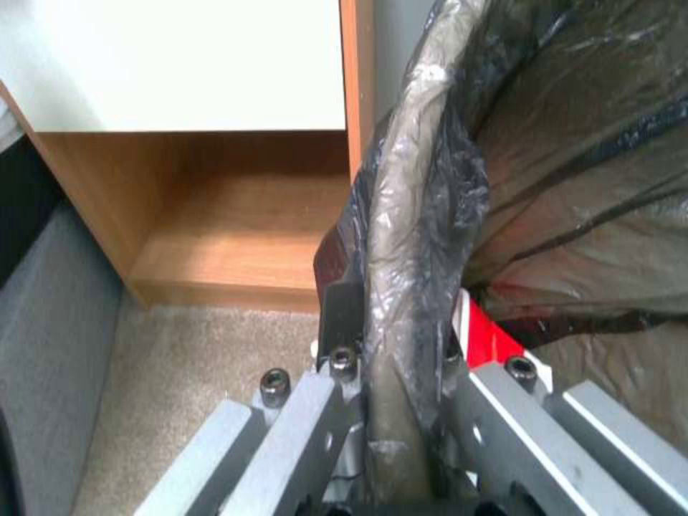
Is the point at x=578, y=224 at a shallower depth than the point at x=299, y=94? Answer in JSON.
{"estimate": true}

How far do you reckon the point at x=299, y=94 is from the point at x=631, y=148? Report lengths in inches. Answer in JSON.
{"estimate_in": 10.9}

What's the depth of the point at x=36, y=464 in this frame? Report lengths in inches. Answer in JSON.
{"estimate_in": 16.0}

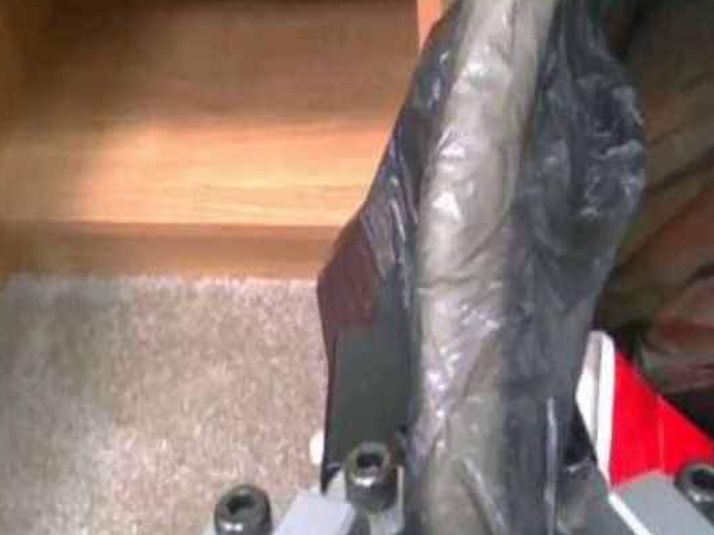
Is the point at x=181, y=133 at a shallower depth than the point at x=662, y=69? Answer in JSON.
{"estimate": false}

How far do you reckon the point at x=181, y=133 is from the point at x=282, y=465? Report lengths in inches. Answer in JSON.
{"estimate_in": 8.4}

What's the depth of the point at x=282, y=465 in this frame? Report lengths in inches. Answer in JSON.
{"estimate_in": 18.6}

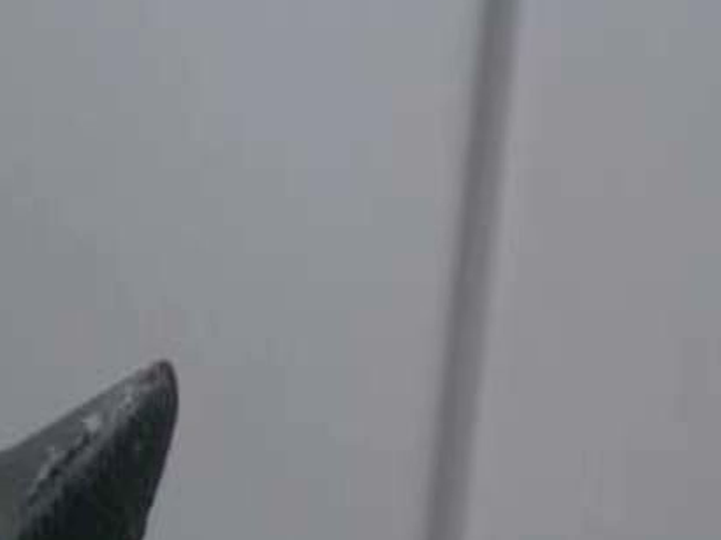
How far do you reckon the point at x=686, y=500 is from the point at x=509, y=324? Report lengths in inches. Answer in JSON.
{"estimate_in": 5.6}

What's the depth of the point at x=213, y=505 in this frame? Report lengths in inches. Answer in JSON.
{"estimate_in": 23.3}

